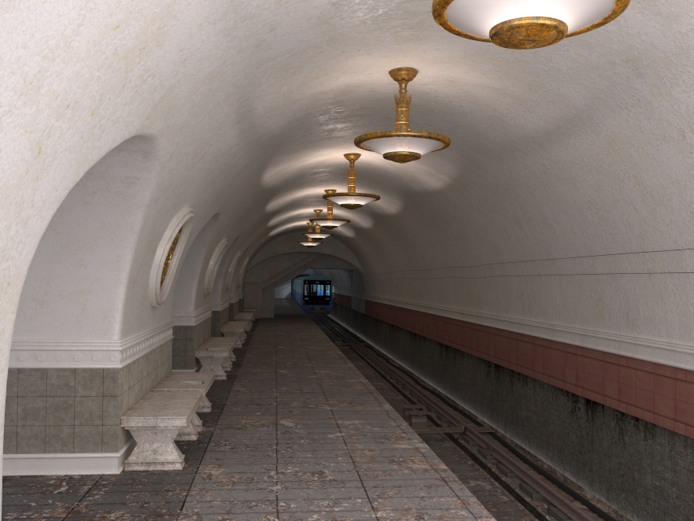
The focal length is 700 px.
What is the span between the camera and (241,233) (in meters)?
17.2

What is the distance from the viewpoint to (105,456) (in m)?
6.42

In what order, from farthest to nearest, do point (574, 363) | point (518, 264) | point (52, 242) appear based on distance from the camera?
point (518, 264) > point (574, 363) > point (52, 242)

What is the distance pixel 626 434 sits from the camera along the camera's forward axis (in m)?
8.37

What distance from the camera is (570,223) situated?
29.5 feet

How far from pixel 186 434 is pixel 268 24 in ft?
15.6

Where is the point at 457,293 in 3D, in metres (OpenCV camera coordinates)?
(2.52, 0.74, 15.83)

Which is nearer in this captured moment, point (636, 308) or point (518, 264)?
point (636, 308)

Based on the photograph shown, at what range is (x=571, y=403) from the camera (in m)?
9.95

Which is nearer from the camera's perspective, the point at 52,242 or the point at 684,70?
the point at 684,70

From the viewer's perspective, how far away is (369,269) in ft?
96.2

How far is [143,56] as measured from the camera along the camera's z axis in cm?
391

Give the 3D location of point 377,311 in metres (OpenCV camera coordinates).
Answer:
(1.24, 2.08, 28.44)

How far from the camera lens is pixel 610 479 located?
28.7ft

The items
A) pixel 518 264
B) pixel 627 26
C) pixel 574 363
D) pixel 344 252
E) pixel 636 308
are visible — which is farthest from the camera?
pixel 344 252

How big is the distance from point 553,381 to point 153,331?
5.88 metres

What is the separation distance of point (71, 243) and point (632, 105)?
5.15 m

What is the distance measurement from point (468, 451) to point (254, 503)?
6986 millimetres

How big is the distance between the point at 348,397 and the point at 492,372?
3.93m

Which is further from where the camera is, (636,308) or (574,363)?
(574,363)

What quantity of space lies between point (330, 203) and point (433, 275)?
3278mm

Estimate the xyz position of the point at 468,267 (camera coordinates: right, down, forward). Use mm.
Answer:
(2535, 157, 14506)

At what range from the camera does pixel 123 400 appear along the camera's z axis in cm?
668
